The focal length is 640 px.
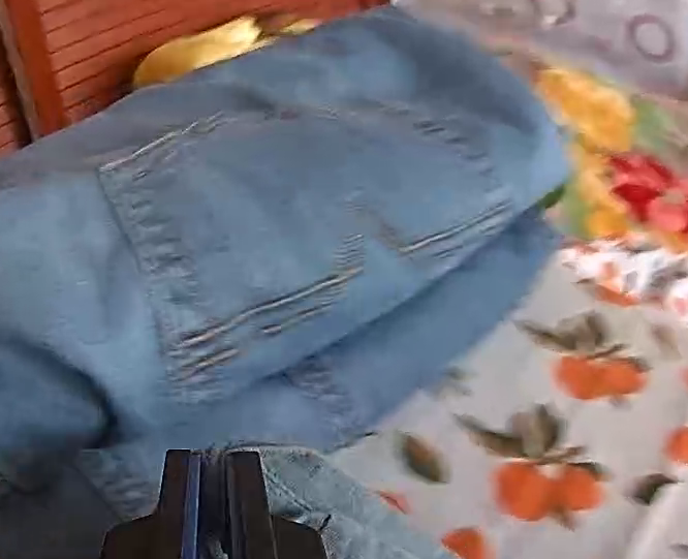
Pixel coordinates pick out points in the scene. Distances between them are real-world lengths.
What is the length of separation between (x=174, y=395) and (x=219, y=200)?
5.2cm

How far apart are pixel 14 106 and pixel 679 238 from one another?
2.621ft

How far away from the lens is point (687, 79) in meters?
1.492

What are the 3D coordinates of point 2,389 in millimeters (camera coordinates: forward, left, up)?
(138, 82, -26)

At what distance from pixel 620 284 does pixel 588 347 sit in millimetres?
50

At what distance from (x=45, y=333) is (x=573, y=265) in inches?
8.48

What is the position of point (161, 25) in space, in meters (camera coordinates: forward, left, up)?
(0.743, 0.216, 0.323)

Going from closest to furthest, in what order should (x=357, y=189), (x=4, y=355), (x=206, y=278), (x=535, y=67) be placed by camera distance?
(x=4, y=355)
(x=206, y=278)
(x=357, y=189)
(x=535, y=67)

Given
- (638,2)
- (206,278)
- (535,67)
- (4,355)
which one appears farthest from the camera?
(638,2)

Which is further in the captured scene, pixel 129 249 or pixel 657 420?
pixel 657 420

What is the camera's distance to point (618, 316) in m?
0.240

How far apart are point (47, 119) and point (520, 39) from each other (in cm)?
145.3

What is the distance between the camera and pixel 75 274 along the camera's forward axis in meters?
0.138

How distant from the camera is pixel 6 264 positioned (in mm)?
124

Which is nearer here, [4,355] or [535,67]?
[4,355]

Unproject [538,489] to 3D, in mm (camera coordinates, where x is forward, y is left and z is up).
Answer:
(181, -61, -61)

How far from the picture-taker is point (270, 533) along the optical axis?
0.304 feet

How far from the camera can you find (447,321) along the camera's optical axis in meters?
0.216

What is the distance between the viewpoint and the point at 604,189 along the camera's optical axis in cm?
76.3

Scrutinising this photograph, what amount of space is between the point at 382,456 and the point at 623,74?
5.668 feet

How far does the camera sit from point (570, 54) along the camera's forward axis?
5.489 ft

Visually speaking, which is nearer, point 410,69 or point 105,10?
point 410,69

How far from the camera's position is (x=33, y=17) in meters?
0.612
